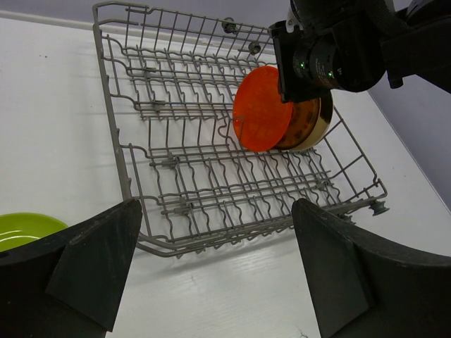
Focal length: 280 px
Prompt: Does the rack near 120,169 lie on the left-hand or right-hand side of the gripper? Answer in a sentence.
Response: Aligning the TCP with the rack near 120,169 requires a shift to the left.

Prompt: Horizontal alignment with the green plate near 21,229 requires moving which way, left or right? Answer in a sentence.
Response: To reach the green plate near 21,229, the hand has to go left.

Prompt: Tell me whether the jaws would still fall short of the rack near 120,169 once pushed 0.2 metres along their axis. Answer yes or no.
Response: no

